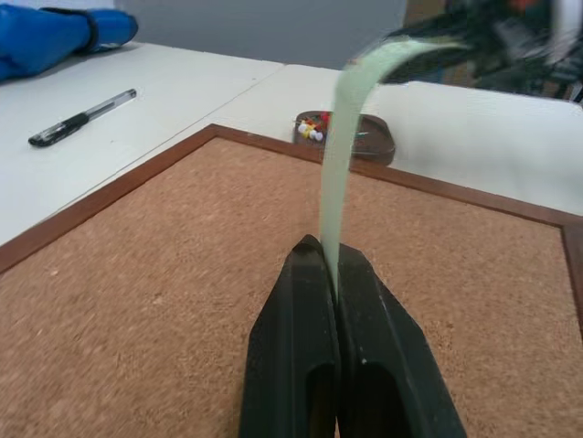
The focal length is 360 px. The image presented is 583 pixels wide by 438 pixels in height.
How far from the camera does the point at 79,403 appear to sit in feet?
0.417

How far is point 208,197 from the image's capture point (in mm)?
234

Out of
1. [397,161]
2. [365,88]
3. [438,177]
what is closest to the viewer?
[365,88]

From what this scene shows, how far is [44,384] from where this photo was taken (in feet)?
0.433

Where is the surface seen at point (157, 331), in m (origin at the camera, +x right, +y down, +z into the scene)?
(-0.057, 0.048, 0.152)

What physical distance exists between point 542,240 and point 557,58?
10.2 centimetres

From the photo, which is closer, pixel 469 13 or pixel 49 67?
pixel 469 13

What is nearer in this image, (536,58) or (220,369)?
(220,369)

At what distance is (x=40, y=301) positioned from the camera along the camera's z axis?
0.162m

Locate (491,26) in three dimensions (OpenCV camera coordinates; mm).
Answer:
(109, -106, 195)

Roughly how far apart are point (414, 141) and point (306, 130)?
0.109 meters

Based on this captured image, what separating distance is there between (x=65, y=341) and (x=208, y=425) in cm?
7.2

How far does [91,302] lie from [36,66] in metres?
0.431

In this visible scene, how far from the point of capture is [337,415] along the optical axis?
6.3cm

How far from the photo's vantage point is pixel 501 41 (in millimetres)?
195

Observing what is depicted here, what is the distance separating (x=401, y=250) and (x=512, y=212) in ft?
0.298

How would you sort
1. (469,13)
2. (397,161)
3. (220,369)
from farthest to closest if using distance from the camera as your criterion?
(397,161) → (469,13) → (220,369)

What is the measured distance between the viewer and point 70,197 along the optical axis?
0.250 metres

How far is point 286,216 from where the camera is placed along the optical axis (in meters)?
0.222

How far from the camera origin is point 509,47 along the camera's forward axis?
19.4cm

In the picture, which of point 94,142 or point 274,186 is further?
point 94,142

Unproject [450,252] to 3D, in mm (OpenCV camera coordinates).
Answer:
(89, 19, 200)

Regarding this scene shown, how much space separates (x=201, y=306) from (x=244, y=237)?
2.05 inches
